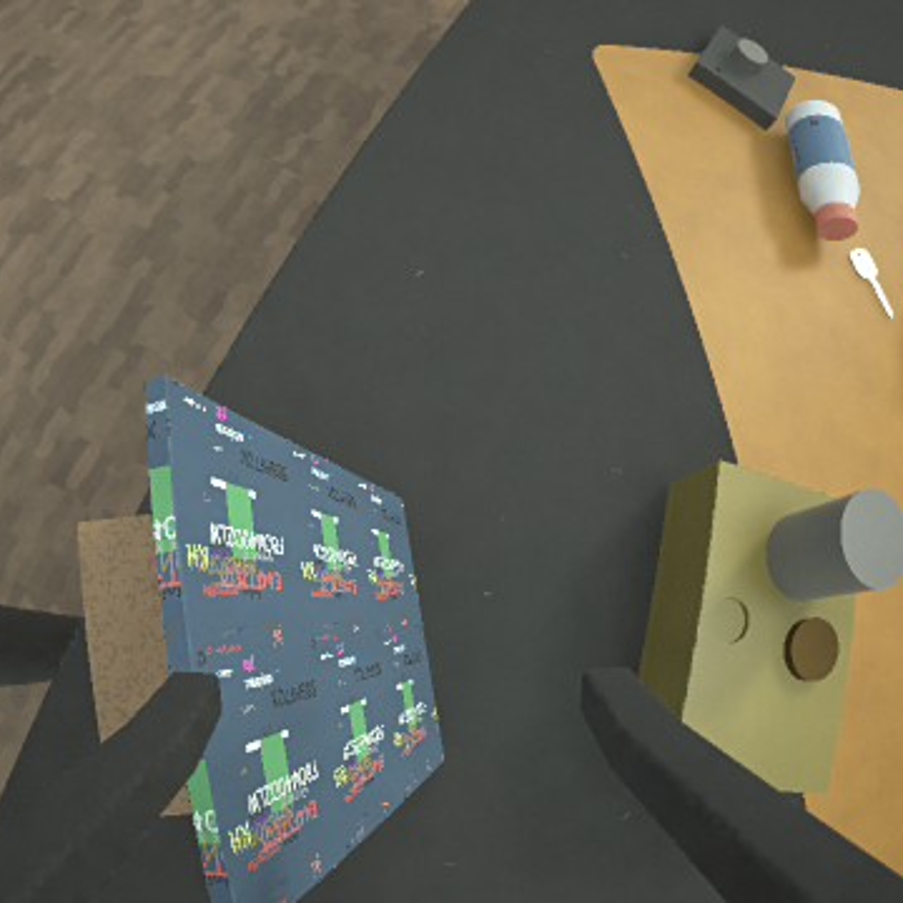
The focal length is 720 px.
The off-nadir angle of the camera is 19°.
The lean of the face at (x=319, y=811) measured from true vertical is 23°.
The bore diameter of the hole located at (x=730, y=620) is 2.1 cm.
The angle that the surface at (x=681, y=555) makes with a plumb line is 0°.
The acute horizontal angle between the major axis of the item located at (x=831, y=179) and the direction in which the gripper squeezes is 83°.
